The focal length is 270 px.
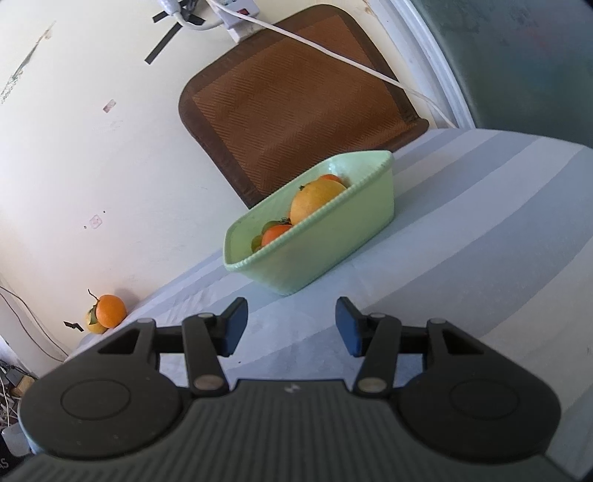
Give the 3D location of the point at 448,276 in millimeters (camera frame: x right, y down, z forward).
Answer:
(94, 23, 143)

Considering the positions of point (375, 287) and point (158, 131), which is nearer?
point (375, 287)

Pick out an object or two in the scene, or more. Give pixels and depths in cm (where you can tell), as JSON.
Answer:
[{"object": "white cable", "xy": [347, 60]}, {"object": "pear", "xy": [93, 326], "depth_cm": 51.0}]

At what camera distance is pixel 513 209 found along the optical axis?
14.4 centimetres

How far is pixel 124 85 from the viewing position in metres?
0.417

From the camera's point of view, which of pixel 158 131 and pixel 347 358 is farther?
pixel 158 131

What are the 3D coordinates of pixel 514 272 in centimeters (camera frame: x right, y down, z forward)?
(12.1, 1.9, 11.1)

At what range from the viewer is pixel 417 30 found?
33.8cm

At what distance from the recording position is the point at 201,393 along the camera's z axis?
52mm

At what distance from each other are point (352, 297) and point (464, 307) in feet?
0.262

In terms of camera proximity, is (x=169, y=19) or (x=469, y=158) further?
(x=169, y=19)

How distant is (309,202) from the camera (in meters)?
0.236

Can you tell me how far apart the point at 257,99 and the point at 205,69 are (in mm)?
112

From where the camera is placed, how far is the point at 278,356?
17.3cm

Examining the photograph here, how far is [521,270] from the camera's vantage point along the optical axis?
10.8 cm

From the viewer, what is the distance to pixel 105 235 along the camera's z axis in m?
0.529

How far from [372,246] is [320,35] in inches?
16.42

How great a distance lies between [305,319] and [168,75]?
0.498 metres
